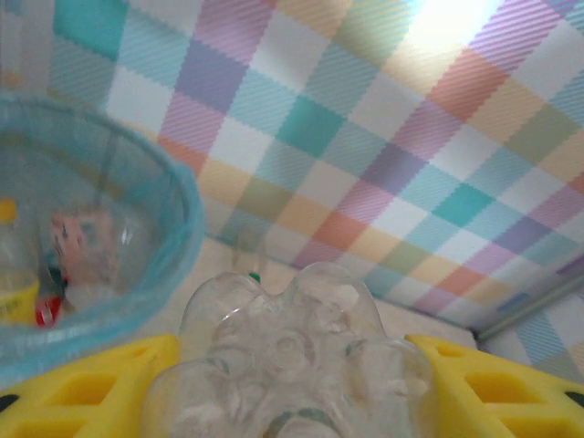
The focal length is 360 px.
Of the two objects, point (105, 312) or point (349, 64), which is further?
point (349, 64)

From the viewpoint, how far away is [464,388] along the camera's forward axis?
6.4 cm

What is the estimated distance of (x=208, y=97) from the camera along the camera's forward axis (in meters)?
0.560

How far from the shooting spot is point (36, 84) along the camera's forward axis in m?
0.547

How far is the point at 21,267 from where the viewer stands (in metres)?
0.318

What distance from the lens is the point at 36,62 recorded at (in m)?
0.526

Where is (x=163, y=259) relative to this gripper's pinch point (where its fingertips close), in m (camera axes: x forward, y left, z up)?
(0.216, 0.107, 0.001)

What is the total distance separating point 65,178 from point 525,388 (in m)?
0.474

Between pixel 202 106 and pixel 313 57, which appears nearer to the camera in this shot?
pixel 313 57

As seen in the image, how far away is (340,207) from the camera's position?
0.709 meters

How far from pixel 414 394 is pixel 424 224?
720 mm

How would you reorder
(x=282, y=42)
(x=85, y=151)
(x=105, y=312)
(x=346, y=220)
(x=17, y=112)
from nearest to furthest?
(x=105, y=312), (x=17, y=112), (x=85, y=151), (x=282, y=42), (x=346, y=220)

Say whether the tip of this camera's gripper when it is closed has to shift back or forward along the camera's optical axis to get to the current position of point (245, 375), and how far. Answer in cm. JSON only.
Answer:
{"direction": "back", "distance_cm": 2.3}

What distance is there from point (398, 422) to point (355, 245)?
28.63 inches

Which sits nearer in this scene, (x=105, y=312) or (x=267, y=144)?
(x=105, y=312)

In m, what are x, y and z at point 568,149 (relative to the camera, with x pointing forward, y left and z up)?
(0.615, -0.489, 0.123)

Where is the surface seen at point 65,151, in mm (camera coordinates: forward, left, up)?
(400, 250, 77)

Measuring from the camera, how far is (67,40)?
505 millimetres

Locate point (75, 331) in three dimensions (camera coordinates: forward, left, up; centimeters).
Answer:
(23.3, 13.9, -7.3)

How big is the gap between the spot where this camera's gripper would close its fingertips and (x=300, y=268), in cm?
74.1

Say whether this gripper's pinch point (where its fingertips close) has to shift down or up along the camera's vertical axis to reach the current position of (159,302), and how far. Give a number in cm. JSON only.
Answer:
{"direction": "down", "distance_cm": 3.0}

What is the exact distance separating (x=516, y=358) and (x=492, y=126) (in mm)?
643

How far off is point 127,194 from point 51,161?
9.0cm

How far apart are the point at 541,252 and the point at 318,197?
532 mm

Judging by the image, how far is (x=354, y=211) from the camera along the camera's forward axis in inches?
28.14

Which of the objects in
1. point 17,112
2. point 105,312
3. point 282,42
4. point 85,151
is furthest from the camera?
point 282,42

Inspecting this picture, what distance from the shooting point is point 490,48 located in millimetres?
507
